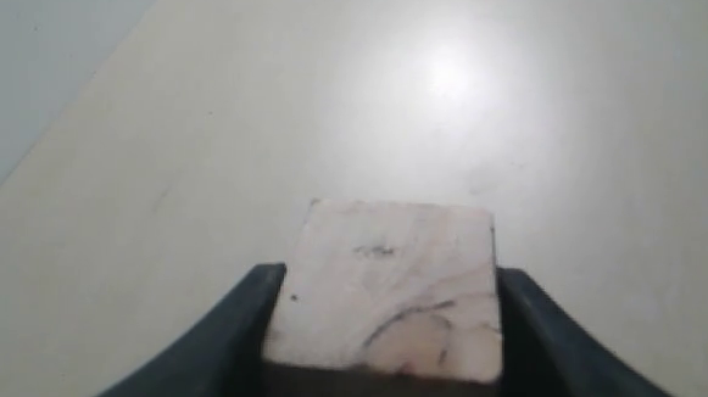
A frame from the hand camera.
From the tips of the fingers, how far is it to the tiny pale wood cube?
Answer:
About 2.4 cm
